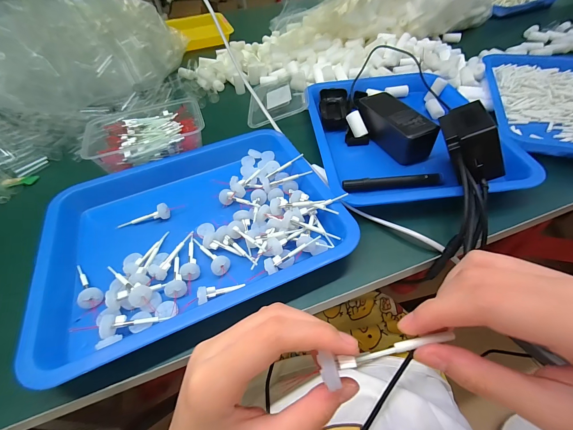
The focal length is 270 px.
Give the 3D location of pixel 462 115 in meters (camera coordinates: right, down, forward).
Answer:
(0.216, -0.122, 0.330)

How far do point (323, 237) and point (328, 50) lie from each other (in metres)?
0.510

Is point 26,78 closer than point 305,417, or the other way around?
point 305,417

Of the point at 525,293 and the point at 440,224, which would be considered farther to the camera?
the point at 440,224

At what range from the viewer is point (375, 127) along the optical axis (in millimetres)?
428

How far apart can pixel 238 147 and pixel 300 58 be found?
1.160 feet

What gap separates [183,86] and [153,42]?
11.3 cm

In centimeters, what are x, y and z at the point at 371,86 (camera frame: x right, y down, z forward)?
(16.5, -25.1, 52.7)

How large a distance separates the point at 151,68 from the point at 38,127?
239 mm

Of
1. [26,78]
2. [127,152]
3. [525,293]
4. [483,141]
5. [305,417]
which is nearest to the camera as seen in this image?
[525,293]

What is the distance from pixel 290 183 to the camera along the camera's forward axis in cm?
36.2

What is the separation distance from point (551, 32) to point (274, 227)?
87.6cm

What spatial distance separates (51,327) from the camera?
258 mm

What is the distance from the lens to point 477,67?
0.507 meters

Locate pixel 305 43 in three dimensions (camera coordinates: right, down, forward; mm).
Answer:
(47, -430, 673)

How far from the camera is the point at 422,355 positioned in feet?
0.447

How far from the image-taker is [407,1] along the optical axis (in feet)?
1.983

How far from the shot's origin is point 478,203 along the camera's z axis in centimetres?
28.9

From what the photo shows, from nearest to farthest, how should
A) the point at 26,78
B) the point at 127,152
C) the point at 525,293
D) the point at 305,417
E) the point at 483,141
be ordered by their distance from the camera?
the point at 525,293
the point at 305,417
the point at 483,141
the point at 127,152
the point at 26,78

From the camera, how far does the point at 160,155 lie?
40.8cm

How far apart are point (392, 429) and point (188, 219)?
13.82 inches

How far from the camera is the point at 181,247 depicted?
31.6 centimetres

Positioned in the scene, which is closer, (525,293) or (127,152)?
(525,293)
